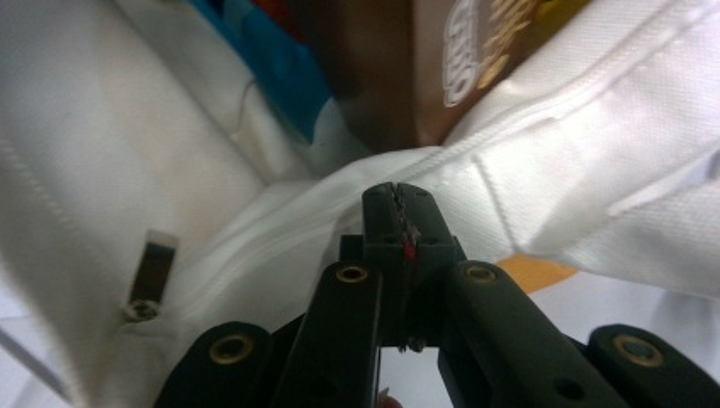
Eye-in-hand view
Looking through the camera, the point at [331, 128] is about 17.9 cm away.
